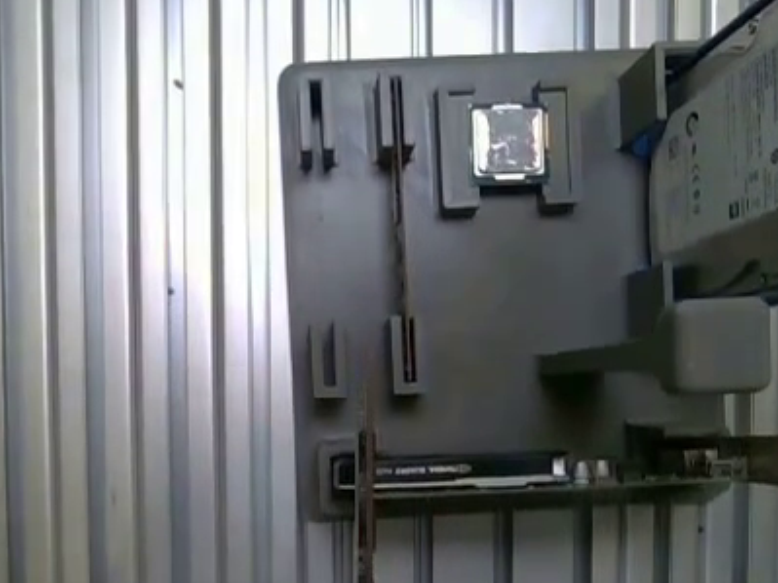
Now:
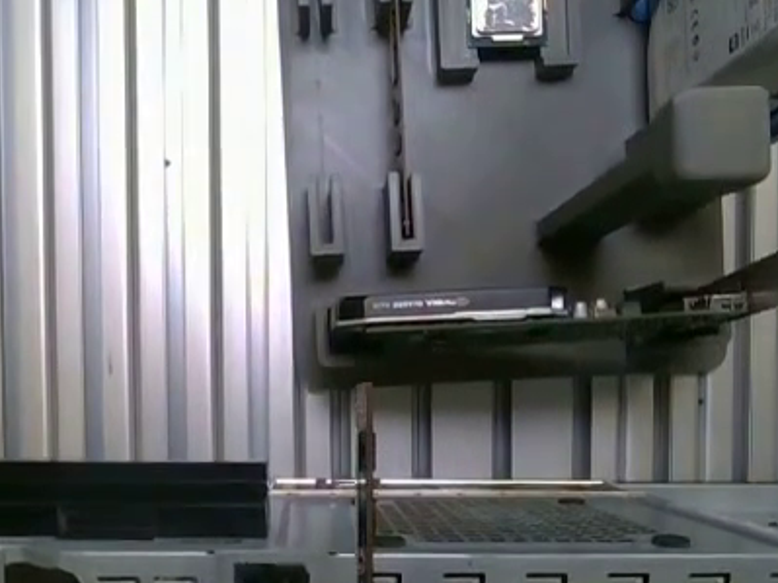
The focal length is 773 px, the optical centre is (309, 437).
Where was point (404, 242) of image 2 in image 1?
[406, 386]
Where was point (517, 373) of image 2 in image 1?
[519, 505]
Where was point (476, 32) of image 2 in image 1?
[479, 171]
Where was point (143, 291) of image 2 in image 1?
[147, 420]
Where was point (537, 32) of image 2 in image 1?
[539, 171]
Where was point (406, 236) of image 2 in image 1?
[408, 380]
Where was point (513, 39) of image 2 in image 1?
[515, 179]
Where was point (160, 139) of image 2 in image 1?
[163, 268]
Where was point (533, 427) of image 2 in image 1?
[534, 554]
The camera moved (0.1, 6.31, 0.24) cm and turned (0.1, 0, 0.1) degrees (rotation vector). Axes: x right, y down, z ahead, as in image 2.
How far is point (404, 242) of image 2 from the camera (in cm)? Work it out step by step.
Same point in image 1: (406, 386)
Lens distortion: small
With the camera's turn undone = (406, 386) rotated by (-0.1, 0, -0.1) degrees = (406, 387)
Parallax in y = 387 - 242 = 145 px
Pixels from centre = 387 - 437 = -50 px
Depth = (focal length × move down - pixels from centre × move ahead) / parallax = (773 × 6.31 - (-50) × 0.24) / 145 = (4877.63 - (-12)) / 145 = 4889.63 / 145 = 33.7 cm
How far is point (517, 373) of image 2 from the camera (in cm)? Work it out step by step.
Same point in image 1: (519, 505)
Lens distortion: small
With the camera's turn undone = (519, 505) rotated by (-0.1, 0, -0.1) degrees = (519, 506)
Parallax in y = 506 - 373 = 133 px
Pixels from centre = 506 - 437 = 69 px
Depth = (focal length × move down - pixels from centre × move ahead) / parallax = (773 × 6.31 - 69 × 0.24) / 133 = (4877.63 - 16.56) / 133 = 4861.07 / 133 = 36.5 cm
